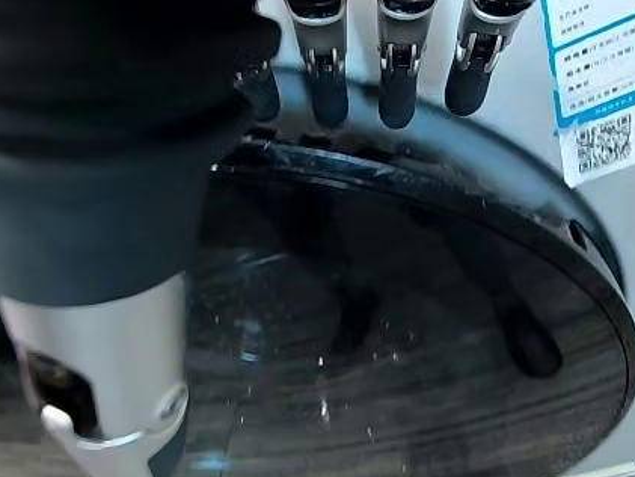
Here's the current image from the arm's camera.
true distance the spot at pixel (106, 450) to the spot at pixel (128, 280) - 4.3cm.
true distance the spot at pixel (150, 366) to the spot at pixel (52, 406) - 1.8cm.
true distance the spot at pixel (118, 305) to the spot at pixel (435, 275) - 14.6cm.
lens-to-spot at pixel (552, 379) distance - 25.5cm.
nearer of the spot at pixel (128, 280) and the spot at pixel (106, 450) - The spot at pixel (128, 280).
